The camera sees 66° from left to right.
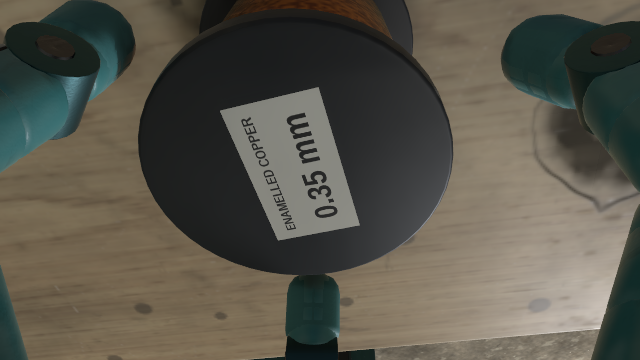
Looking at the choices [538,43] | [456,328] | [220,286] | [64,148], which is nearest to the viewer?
[538,43]

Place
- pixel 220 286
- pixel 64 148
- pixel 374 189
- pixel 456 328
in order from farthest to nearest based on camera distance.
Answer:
pixel 456 328 → pixel 220 286 → pixel 64 148 → pixel 374 189

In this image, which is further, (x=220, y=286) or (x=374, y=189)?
(x=220, y=286)

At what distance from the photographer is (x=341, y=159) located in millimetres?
124

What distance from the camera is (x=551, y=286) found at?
10.77 inches

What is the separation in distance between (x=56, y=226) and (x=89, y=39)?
17.8 centimetres

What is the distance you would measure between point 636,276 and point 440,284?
21.8 centimetres

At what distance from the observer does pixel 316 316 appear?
0.538 ft

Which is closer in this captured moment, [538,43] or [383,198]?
[538,43]

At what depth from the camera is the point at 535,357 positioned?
1.88 m

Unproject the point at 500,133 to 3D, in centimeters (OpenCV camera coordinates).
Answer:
(7.8, -2.0, 21.3)

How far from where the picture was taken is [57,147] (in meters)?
0.22

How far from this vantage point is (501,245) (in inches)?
10.02

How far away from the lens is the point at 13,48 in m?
0.09

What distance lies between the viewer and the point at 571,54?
10.0cm

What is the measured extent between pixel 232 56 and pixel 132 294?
0.22 metres

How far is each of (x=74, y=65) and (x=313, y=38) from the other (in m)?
0.05

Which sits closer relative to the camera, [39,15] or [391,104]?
[391,104]

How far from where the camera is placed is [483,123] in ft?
0.69

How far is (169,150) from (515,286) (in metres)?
0.22

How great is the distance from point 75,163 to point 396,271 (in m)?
0.17

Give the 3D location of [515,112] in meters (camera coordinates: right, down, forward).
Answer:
(0.082, -0.028, 0.207)

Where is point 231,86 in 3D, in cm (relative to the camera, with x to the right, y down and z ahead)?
(-2.0, -2.1, 11.2)
